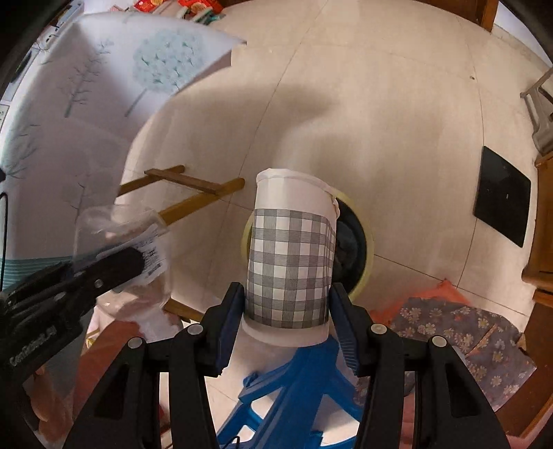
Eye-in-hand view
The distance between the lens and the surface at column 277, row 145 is 0.683m.
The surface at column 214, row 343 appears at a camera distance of 0.070m.
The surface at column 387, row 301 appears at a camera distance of 0.542m.
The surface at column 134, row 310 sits 0.131m from the camera.
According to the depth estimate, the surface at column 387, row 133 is 0.562m from the camera.
